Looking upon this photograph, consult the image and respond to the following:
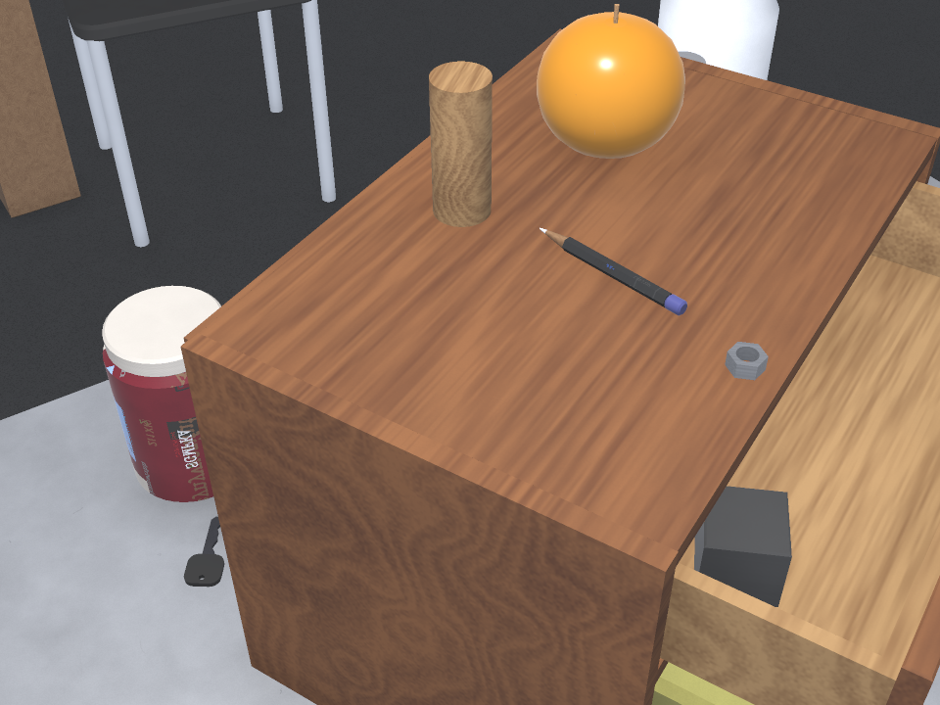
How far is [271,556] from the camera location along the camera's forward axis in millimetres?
641

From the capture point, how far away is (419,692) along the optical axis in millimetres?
640

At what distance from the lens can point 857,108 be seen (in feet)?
2.379

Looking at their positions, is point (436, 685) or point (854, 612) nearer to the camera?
point (854, 612)

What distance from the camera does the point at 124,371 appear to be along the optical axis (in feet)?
2.518

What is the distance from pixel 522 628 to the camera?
0.546 m

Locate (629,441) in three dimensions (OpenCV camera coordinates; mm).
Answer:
(69, 38, 519)

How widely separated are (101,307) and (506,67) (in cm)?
116.5

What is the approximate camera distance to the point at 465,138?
0.601 m

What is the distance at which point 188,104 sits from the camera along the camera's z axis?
2717 mm

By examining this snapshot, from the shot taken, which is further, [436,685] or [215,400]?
[436,685]

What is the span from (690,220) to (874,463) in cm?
15.8

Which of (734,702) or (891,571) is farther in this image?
(734,702)

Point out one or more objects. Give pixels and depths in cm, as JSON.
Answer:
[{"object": "nut", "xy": [748, 354], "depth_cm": 55.5}, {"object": "cylinder", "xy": [461, 142], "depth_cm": 60.2}]

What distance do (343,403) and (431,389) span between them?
0.133 ft

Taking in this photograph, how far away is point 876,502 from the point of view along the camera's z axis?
59.9 cm

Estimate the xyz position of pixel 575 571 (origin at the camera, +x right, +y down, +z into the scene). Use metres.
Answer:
(0.044, 0.091, 0.499)

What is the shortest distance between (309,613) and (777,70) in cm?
244.8
